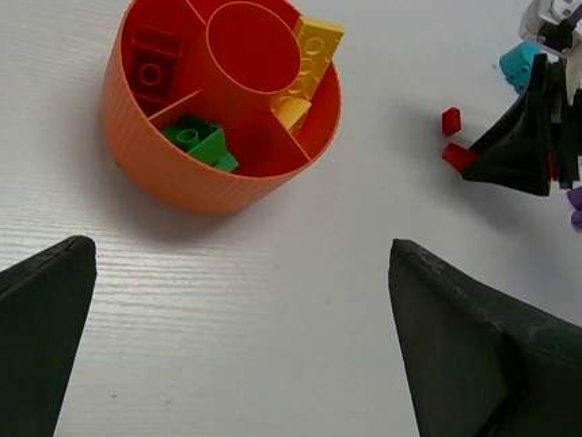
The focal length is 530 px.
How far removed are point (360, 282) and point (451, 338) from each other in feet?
1.107

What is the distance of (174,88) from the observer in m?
0.327

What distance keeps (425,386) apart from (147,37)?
28.0 cm

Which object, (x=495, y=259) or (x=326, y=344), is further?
(x=495, y=259)

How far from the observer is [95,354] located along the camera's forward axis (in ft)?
1.068

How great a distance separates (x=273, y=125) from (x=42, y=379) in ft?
0.785

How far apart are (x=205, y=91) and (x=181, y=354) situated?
171 millimetres

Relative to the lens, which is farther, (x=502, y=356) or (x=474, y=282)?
(x=474, y=282)

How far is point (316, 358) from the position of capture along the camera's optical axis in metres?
0.399

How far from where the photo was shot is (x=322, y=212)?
44.1cm

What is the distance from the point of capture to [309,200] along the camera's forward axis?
43.9 centimetres

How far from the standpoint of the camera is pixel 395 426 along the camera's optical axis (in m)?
0.415

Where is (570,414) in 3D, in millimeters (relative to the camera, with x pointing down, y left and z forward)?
(23, -32, 65)

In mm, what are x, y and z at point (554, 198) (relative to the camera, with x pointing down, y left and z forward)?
(-22, -287, 598)

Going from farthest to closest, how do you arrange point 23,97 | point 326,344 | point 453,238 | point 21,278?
point 453,238 > point 326,344 > point 23,97 > point 21,278

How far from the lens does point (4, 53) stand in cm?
35.0

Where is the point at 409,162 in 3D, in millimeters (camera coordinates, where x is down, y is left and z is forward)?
(-53, -110, 507)

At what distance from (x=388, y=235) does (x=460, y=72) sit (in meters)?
0.236

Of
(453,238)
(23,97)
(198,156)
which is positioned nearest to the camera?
(198,156)

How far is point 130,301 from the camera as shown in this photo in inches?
13.59

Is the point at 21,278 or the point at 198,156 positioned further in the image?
the point at 198,156

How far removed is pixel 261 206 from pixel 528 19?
0.807ft

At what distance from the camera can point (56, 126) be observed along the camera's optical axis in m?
0.354
